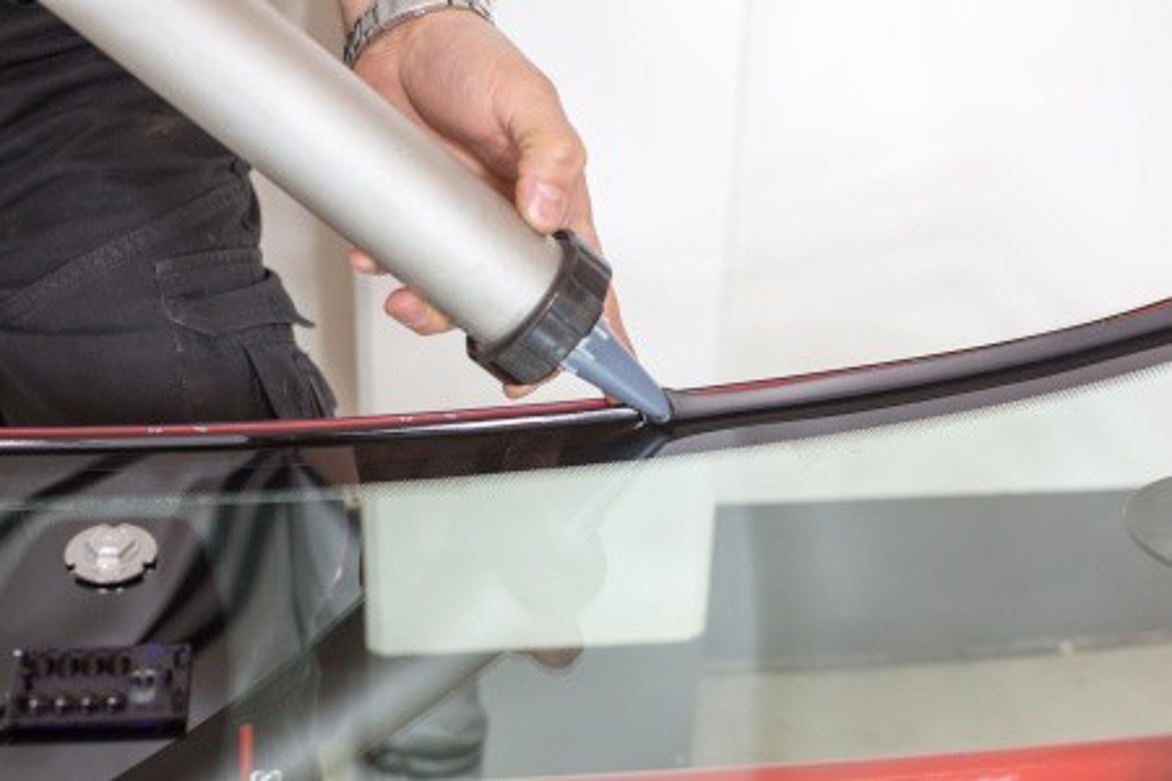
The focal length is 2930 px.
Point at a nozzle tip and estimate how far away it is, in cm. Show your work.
Location: (618, 373)
Endpoints: (582, 342), (670, 417)
Size in the image = √((670 - 582)² + (417 - 342)²) = 116 px
Physical size ≈ 4.5 cm
Distance from the camera = focal length × physical size / size in the image = 2930 × 4.5 / 116 = 113.7 cm
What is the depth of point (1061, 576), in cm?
114.3
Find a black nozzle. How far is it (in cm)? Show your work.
Location: (550, 321)
Endpoints: (501, 381), (600, 259)
Size in the image = √((600 - 501)² + (381 - 259)²) = 157 px
Physical size ≈ 6.0 cm
Distance from the camera = focal length × physical size / size in the image = 2930 × 6.0 / 157 = 112.0 cm
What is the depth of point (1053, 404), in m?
1.182
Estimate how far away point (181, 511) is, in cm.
111.9
